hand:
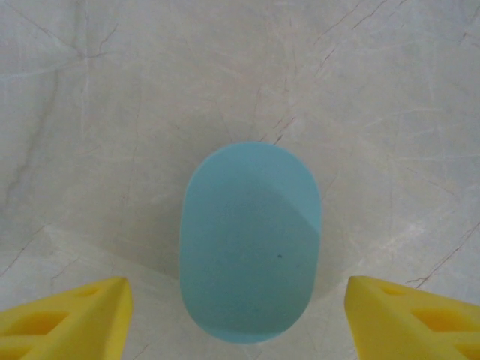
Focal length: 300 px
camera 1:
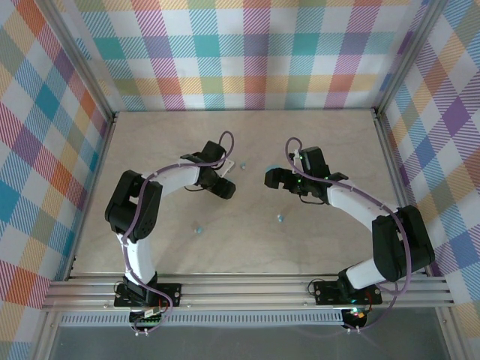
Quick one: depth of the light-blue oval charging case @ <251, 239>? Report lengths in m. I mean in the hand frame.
0.084 meters.
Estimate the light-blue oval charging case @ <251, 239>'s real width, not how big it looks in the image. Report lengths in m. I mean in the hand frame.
0.041 meters.
